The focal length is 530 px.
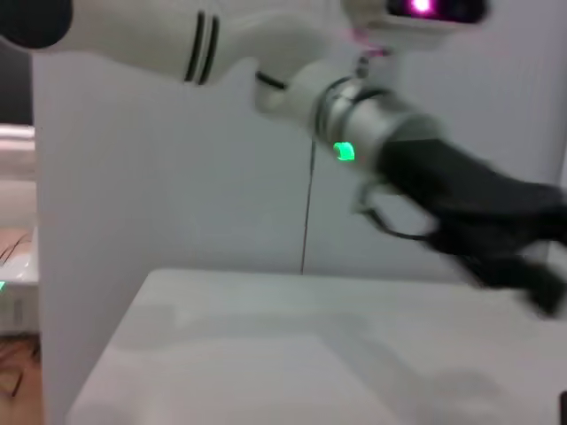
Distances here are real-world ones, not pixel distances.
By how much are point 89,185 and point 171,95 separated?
0.563 ft

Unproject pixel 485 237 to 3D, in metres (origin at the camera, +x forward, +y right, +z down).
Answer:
(0.318, 0.116, 0.013)

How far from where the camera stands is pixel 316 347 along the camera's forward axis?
0.568 metres

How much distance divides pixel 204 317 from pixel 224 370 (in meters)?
0.118

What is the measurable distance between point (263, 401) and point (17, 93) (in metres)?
4.421

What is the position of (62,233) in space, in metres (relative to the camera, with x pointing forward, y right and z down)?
(0.765, -0.321, 0.026)

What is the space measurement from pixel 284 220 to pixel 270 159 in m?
0.090

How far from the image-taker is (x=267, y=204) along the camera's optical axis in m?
0.768

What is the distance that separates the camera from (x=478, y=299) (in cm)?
74.7

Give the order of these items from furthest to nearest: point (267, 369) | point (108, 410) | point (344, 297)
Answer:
point (344, 297)
point (267, 369)
point (108, 410)

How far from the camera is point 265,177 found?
2.486 feet

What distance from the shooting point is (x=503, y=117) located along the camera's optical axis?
76.2 centimetres

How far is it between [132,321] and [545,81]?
2.073ft

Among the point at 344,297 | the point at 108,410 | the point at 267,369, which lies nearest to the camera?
the point at 108,410

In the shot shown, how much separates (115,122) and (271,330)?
0.357m

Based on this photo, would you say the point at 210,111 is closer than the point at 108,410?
No

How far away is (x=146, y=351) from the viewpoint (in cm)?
52.6

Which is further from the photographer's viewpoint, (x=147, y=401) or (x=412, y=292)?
(x=412, y=292)

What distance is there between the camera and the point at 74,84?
0.714 metres

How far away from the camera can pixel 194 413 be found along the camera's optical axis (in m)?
0.435

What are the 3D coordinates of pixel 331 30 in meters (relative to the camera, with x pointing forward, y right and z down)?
(0.715, 0.056, -0.245)

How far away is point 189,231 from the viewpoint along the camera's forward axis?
0.772 metres

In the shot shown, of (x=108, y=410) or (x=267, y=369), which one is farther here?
(x=267, y=369)
